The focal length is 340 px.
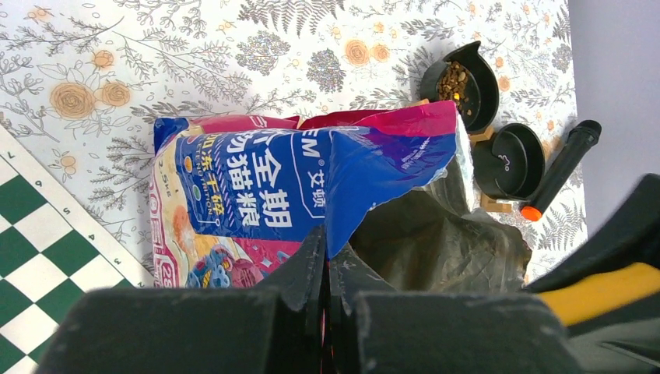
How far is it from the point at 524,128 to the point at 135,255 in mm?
602

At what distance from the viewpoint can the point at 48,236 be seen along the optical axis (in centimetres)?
34.7

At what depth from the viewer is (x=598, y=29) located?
2.160 ft

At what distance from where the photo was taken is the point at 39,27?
0.347 metres

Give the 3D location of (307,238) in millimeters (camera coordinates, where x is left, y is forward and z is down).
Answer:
(9, 125, 18)

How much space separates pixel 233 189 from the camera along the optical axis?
0.202 meters

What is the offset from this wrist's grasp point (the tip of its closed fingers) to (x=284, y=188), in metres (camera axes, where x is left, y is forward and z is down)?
(0.022, 0.021, -0.020)

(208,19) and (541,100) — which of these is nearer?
(208,19)

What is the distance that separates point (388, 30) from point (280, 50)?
0.179 meters

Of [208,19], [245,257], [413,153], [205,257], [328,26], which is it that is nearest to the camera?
[413,153]

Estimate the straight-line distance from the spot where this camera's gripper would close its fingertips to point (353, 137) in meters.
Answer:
0.044

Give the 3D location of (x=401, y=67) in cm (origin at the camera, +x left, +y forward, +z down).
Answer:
(-10.8, 52.0, -19.2)

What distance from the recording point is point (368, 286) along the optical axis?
8.2cm

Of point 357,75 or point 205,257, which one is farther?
point 357,75

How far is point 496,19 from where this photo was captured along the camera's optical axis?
0.600 meters

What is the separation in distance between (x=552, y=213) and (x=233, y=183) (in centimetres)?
67.5

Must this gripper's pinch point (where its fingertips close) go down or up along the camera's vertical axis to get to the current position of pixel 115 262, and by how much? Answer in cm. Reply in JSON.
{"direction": "down", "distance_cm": 6.1}

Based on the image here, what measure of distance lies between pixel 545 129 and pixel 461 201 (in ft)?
1.942

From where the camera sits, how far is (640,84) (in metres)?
0.612

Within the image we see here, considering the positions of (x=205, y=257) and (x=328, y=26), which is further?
(x=328, y=26)

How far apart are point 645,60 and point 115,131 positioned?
0.862 meters

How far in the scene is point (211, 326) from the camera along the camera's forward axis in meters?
0.031

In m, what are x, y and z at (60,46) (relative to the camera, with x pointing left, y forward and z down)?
(0.289, 0.353, -0.154)

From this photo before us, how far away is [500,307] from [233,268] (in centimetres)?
20.3

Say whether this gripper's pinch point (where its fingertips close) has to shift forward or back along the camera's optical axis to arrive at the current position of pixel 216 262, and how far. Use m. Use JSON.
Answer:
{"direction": "forward", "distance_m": 0.081}

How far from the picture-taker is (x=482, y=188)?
1.833 ft

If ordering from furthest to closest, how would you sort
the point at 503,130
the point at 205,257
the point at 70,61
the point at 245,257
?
1. the point at 503,130
2. the point at 70,61
3. the point at 205,257
4. the point at 245,257
